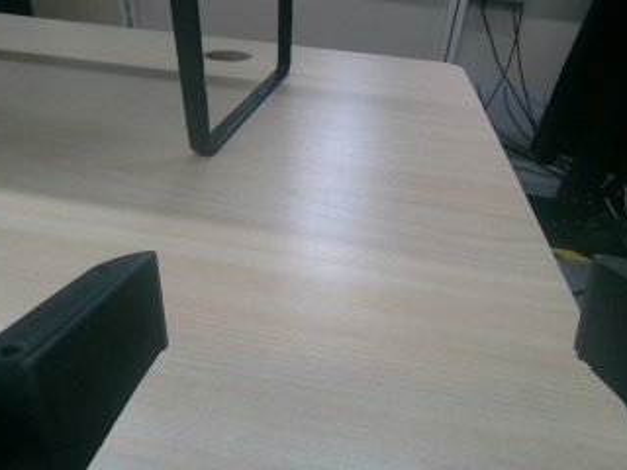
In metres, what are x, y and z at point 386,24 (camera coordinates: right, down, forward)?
(0.233, -0.668, 1.341)

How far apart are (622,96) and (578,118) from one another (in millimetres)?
140

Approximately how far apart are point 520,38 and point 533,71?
11.8 centimetres

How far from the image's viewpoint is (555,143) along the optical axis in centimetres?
116.1

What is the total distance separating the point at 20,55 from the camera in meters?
0.419

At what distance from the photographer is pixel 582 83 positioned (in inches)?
41.51

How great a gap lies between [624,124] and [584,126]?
119mm

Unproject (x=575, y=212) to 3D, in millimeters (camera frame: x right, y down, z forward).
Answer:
(739, -64, 1174)

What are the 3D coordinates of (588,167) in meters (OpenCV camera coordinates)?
(0.722, -0.178, 1.088)

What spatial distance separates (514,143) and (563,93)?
1.328 ft

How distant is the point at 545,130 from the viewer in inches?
45.49

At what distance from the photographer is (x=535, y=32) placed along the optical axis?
4.194 ft

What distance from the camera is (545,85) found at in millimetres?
1357

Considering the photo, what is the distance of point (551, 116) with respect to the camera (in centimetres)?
112.9

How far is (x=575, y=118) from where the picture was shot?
3.637ft

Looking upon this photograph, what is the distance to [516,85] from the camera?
4.523 ft
